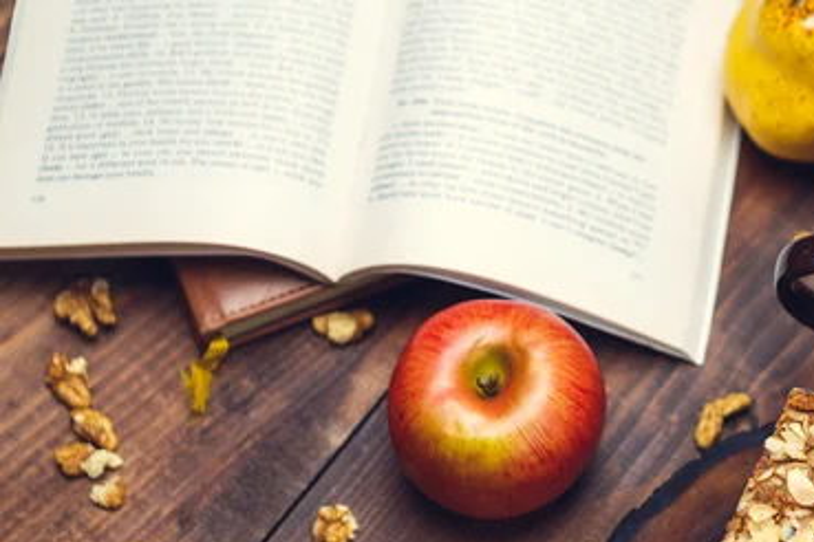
[request] Let's figure out how wide the red apple at x=495, y=408 is. In mm, please. Leave out the unit.
[reply] 80
[request] What's the length of the vector from the brown leather book cover at x=254, y=296 to the red apple at x=495, y=408, in mm? Leave out the unit.
[reply] 114
[request] What's the depth of the brown leather book cover at x=254, y=296 in this frame, in mm? Leave out the unit.
[reply] 845
